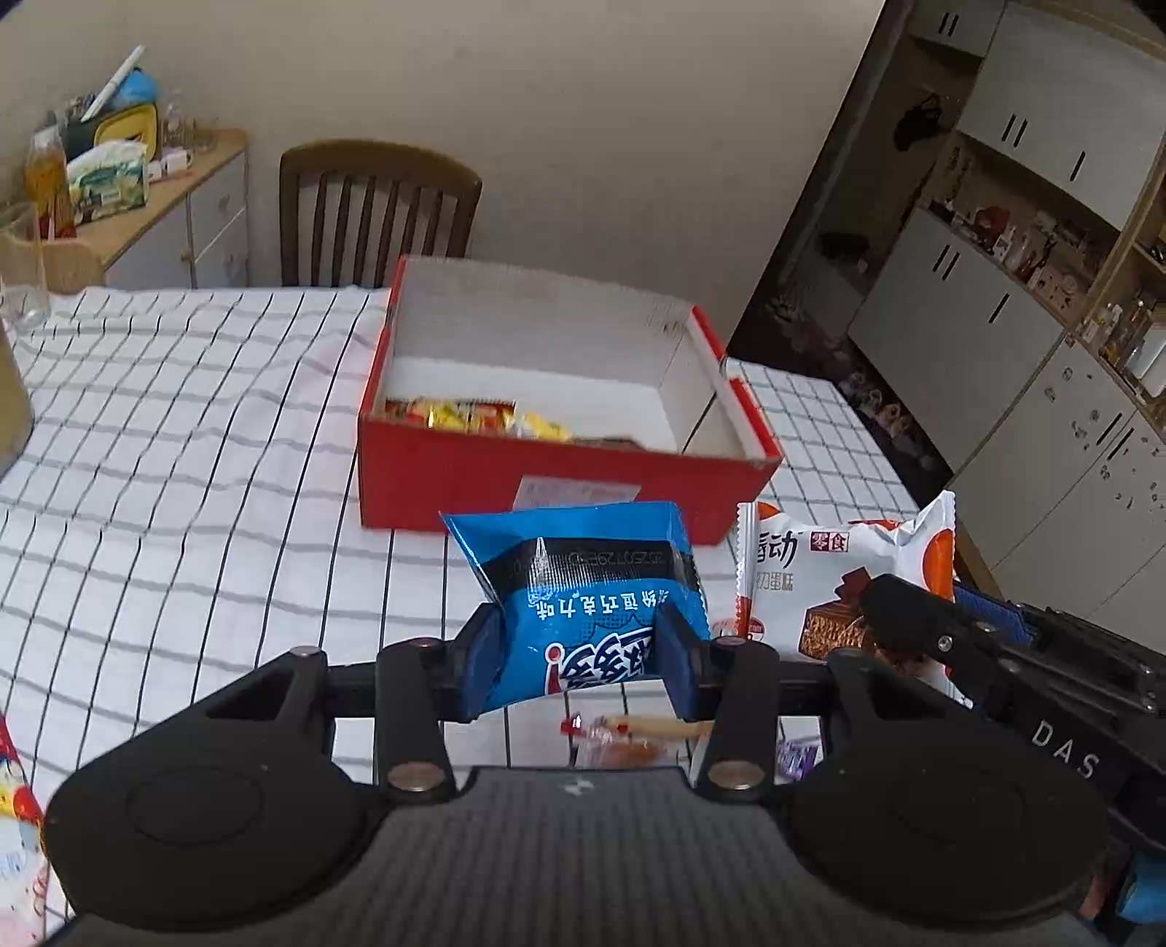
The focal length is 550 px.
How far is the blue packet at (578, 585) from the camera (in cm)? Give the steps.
Physical size ≈ 5.3 cm
Opposite edges: (563, 508), (599, 684)
Apparent size = √((599 − 563)² + (684 − 508)²) = 180 px
Distance from the camera = focal length × physical size ÷ apparent size = 550 × 5.3 ÷ 180 = 16.2 cm
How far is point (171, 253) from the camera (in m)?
0.622
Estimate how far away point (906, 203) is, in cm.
215.4
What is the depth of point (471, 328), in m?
0.477
